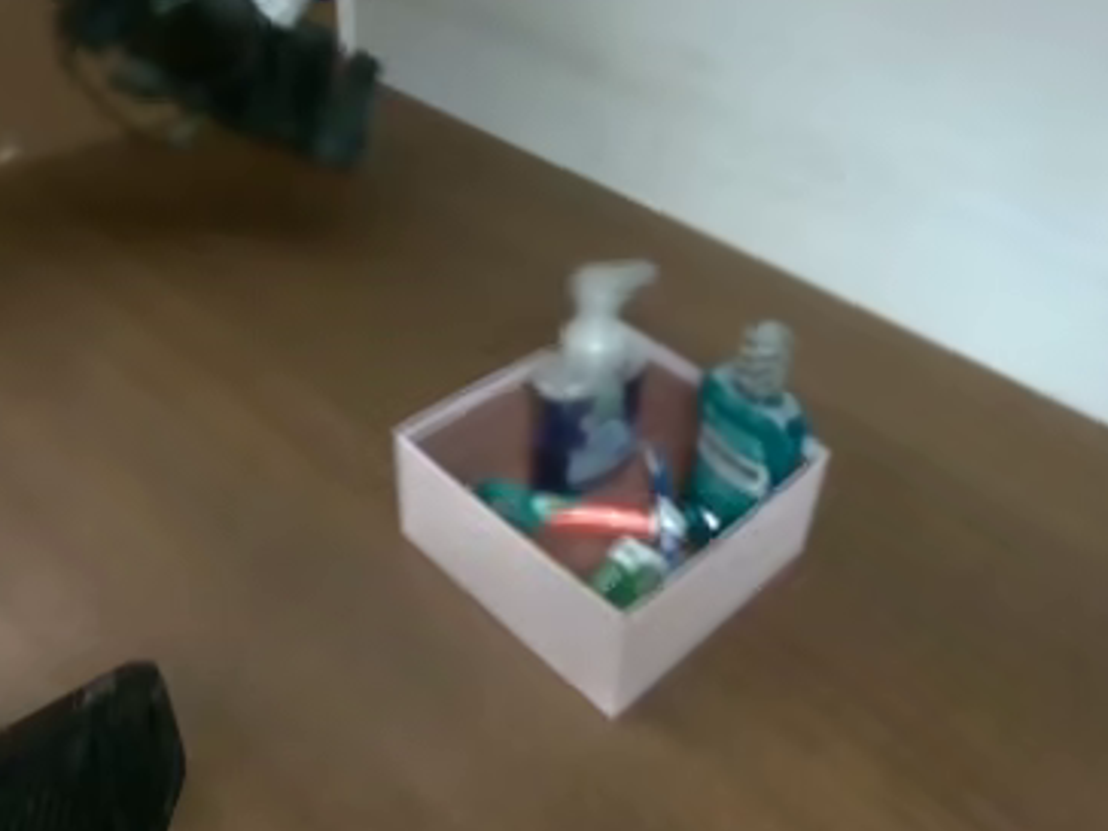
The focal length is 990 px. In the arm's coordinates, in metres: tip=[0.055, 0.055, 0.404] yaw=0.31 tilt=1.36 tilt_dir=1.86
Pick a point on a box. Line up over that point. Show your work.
Box: pixel (610, 646)
Where the gripper would land: below the picture
Offset right in the picture ≈ 0.016 m
Offset up in the picture ≈ 0.273 m
Picture right, in the arm's axes = (cos(yaw), sin(yaw)) = (cos(0.31), sin(0.31)) = (0.952, 0.305)
Picture up, in the arm's axes = (-sin(yaw), cos(yaw)) = (-0.305, 0.952)
Move = offset right · picture right + offset up · picture up = 0.016 · (0.952, 0.305) + 0.273 · (-0.305, 0.952) = (-0.068, 0.265) m
Target = tip + move = (0.055, 0.055) + (-0.068, 0.265) = (-0.013, 0.320) m
Length of the move = √((-0.068)² + 0.265²) = 0.274 m
Lined up before the move (within 0.02 m)? 0.274 ≥ 0.02, so no
